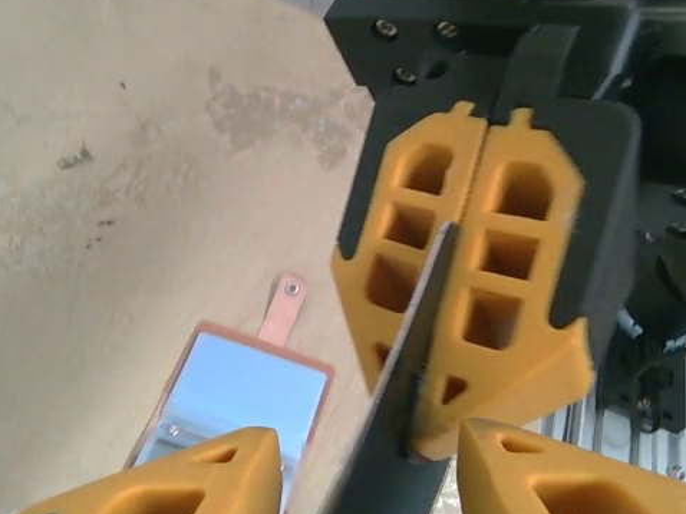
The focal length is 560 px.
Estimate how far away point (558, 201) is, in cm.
9.9
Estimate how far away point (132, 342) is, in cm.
39.7
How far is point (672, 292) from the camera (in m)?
0.415
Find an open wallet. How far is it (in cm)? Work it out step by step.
Pixel: (238, 395)
Endpoints: (181, 359), (317, 411)
Span in pixels = √((317 − 181)² + (411 − 359)²) = 146 px
Real span ≈ 10.2 cm
Depth = focal length × real span / span in pixels = 560 × 10.2 / 146 = 39.1 cm
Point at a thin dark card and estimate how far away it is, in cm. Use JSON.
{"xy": [382, 475], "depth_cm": 10.1}
